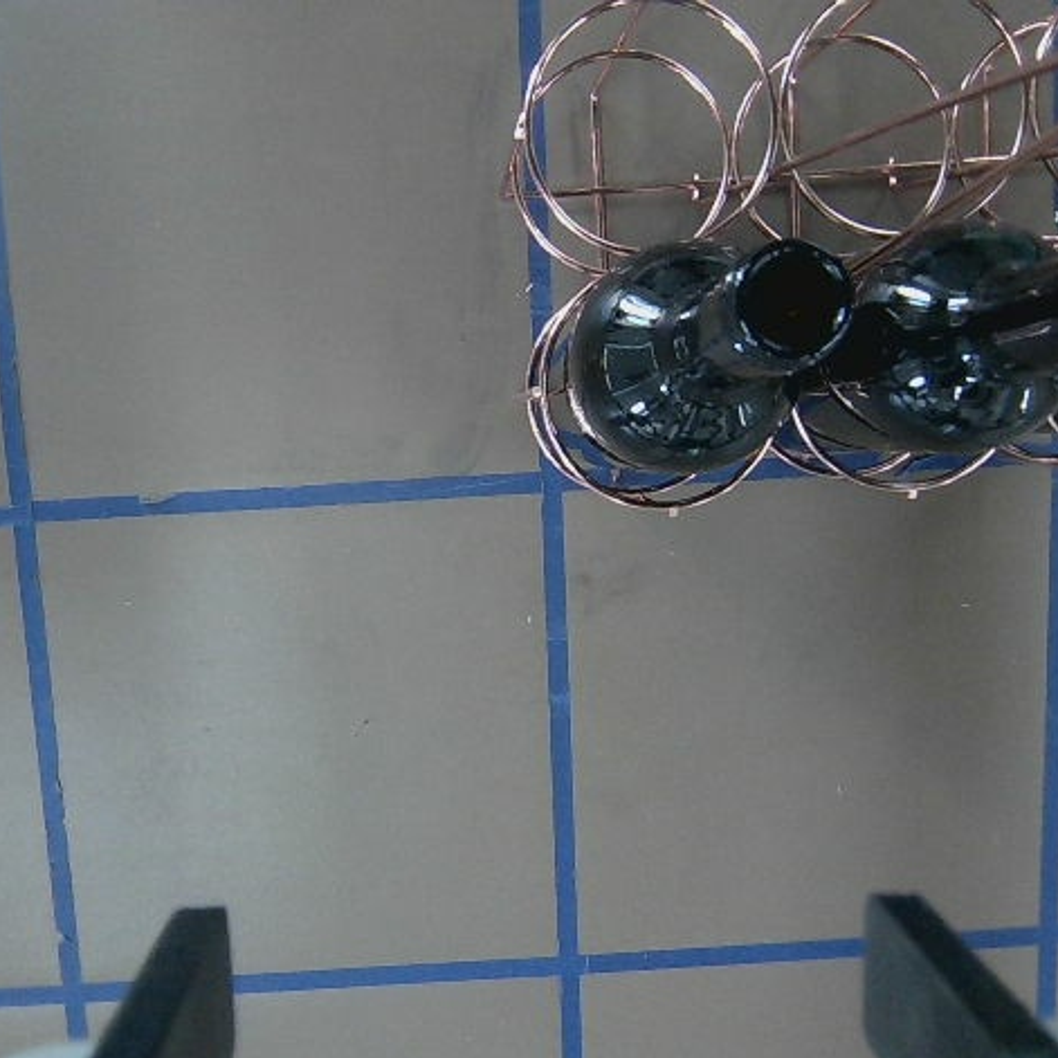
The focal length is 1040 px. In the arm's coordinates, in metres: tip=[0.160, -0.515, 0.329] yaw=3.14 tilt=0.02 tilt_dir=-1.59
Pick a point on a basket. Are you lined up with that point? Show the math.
Basket: at (639, 115)
Spot straight below the gripper: (491, 611)
Gap right in the picture ≈ 0.068 m
Gap up in the picture ≈ 0.223 m
Picture right, in the arm's axes = (cos(yaw), sin(yaw)) = (cos(3.14), sin(3.14)) = (-1.000, 0.002)
Picture up, in the arm's axes = (-sin(yaw), cos(yaw)) = (-0.002, -1.000)
Move = gap right × picture right + gap up × picture up = 0.068 × (-1.000, 0.002) + 0.223 × (-0.002, -1.000) = (-0.068, -0.223) m
New position = tip + move = (0.160, -0.515) + (-0.068, -0.223) = (0.092, -0.738) m
Length of the move = √((-0.068)² + (-0.223)²) = 0.233 m
Lined up (within 0.02 m)? 0.233 ≥ 0.02, so no
